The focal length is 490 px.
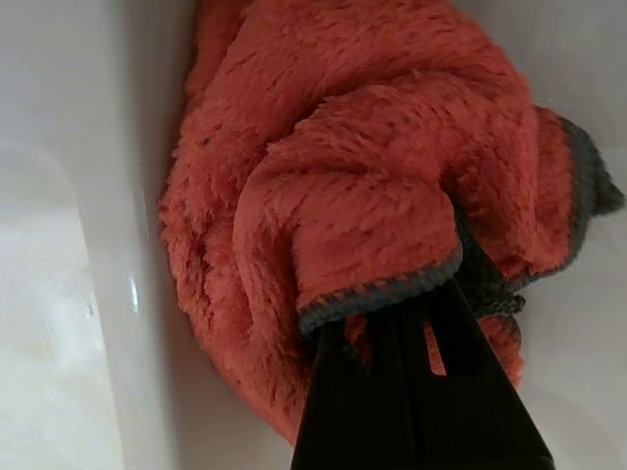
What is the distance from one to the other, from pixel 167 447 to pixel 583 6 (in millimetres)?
134

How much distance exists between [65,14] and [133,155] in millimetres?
25

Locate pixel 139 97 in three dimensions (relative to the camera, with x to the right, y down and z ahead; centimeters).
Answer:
(-3.2, -2.5, 9.4)

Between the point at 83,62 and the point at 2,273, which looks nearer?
the point at 83,62

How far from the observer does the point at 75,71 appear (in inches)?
3.51

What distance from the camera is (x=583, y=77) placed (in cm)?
10.8

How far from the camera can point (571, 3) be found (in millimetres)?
106

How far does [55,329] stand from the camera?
256 mm

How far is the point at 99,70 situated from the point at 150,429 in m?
0.074

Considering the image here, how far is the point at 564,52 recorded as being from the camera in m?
0.108

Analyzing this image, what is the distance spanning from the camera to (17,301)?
10.50 inches

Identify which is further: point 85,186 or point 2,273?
point 2,273

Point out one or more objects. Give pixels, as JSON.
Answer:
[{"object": "towel", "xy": [347, 172]}]

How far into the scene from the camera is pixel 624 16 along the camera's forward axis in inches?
4.03

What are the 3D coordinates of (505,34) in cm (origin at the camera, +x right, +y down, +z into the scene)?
(4.5, -4.7, 11.3)

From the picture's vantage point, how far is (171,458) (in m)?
0.111

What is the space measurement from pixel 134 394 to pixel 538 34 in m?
0.120
